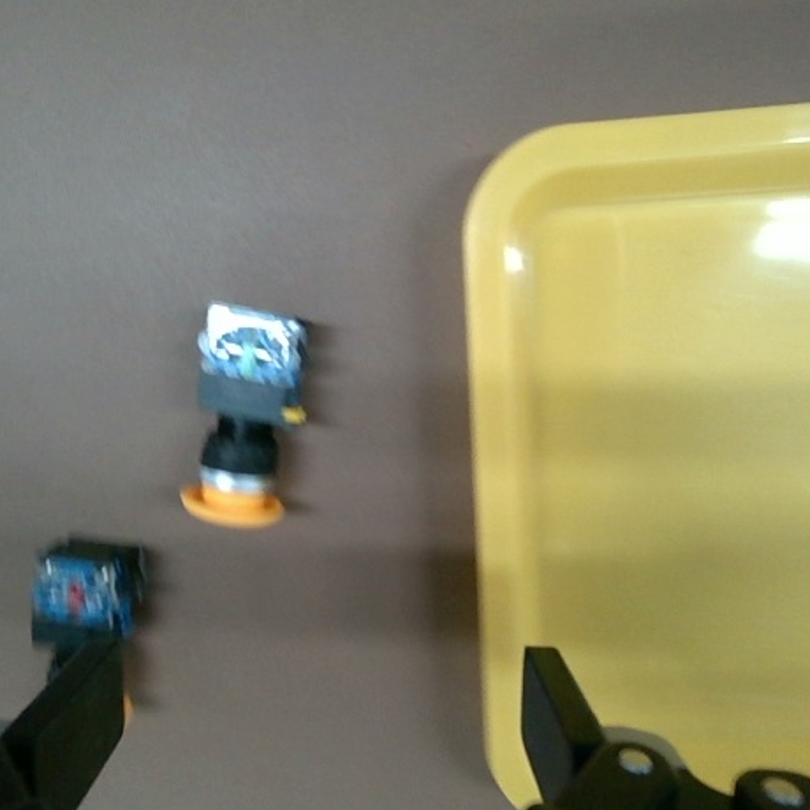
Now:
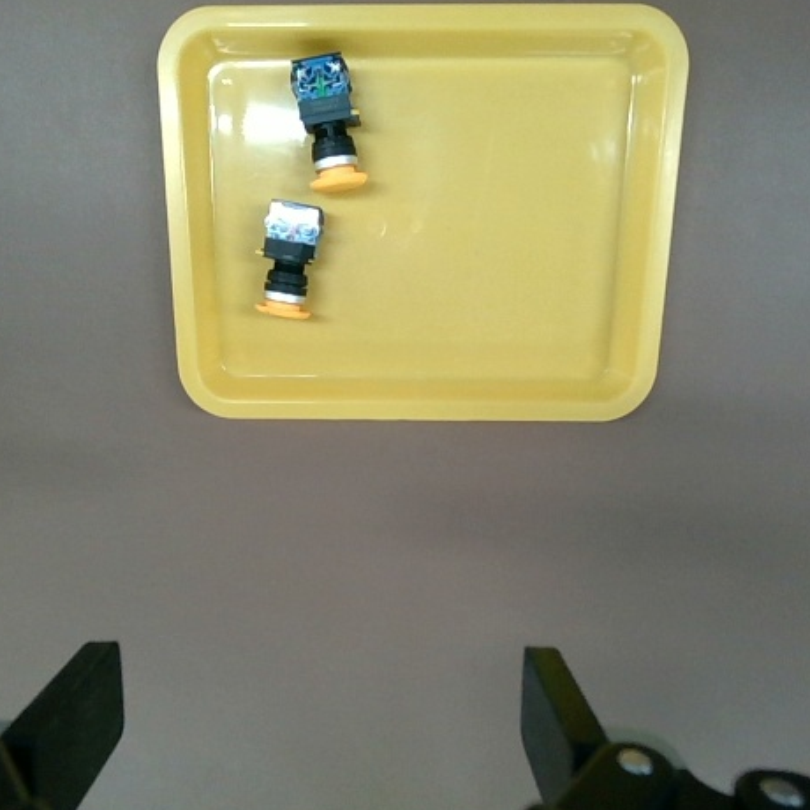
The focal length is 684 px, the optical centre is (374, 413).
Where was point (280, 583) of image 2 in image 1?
out of view
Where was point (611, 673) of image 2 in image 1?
out of view
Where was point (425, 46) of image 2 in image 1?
out of view
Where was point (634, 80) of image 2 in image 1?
out of view
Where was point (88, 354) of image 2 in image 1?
[307, 704]
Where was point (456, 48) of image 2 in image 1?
out of view
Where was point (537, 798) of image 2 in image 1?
on the gripper
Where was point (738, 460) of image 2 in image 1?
out of view
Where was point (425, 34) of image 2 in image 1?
out of view
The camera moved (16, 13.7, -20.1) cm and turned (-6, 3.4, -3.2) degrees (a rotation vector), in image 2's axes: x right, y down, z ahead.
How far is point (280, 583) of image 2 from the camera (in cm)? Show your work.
Match in image 1: out of view, so can't triangulate
Depth ≈ 54.9 cm
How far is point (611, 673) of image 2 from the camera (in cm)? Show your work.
Match in image 1: out of view, so can't triangulate
Depth ≈ 56.0 cm
